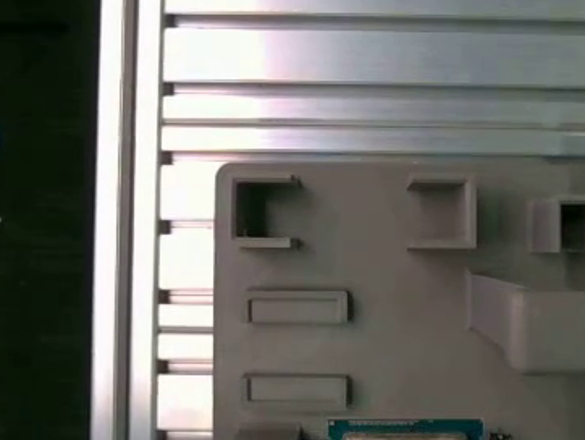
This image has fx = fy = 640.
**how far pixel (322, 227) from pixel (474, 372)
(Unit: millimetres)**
118 millimeters

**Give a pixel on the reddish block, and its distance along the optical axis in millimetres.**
I can't tell, because I don't see any reddish block.

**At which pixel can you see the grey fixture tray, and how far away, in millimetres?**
(383, 264), 357 millimeters

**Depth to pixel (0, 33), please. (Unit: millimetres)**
1263 millimeters

